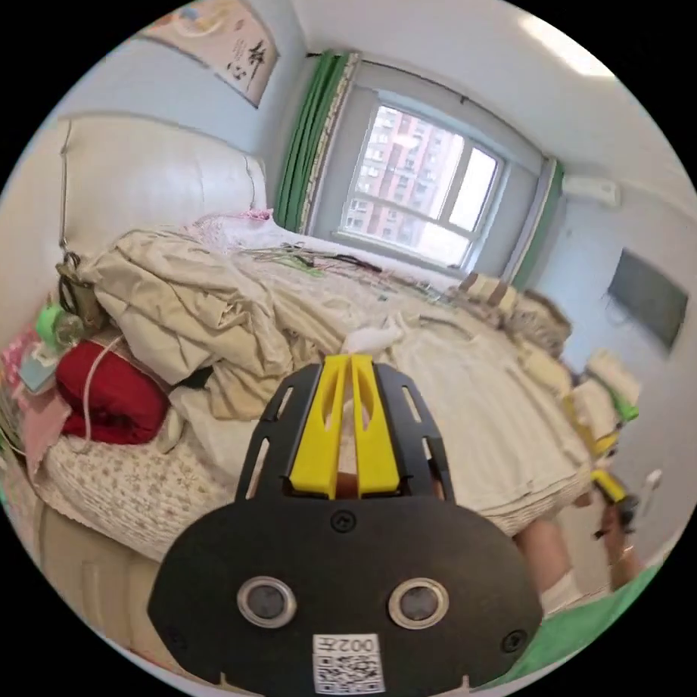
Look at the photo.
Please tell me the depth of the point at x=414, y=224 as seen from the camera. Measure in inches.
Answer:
104.4
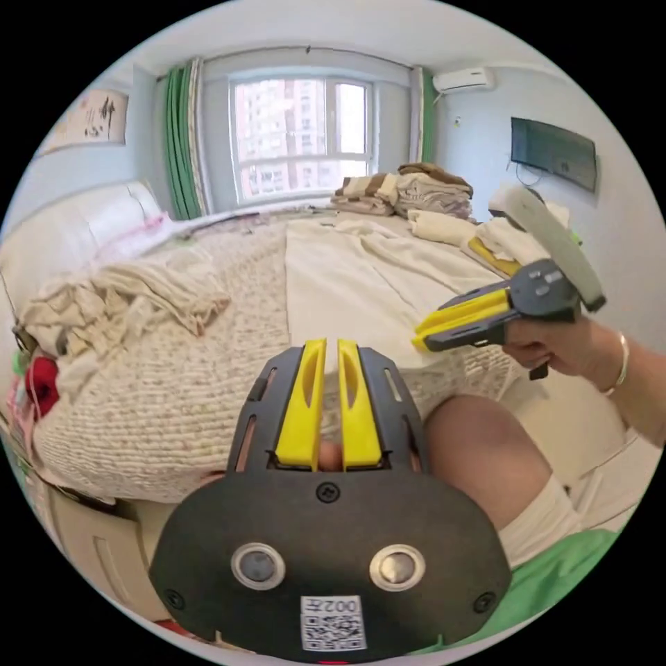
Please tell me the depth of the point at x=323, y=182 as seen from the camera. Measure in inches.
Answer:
93.4
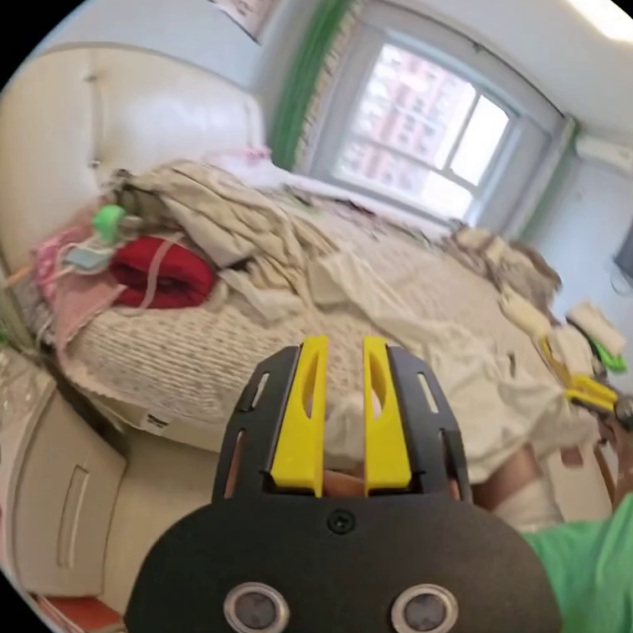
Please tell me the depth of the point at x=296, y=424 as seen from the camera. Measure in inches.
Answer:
2.9
